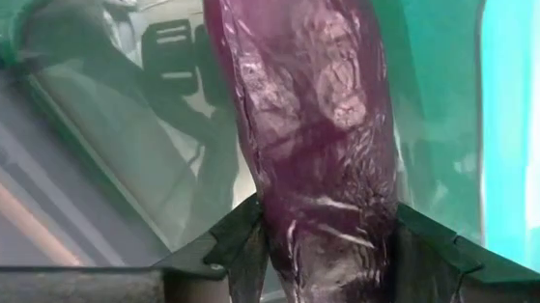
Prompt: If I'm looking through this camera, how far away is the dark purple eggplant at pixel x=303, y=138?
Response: 7.7 cm

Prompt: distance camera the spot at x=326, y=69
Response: 7.3 cm

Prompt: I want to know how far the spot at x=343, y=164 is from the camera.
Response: 7.7 cm

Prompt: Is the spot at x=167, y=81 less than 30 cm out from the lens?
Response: Yes

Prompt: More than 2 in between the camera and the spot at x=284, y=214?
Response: Yes

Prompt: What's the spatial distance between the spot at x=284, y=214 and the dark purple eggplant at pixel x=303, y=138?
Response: 2.0 cm

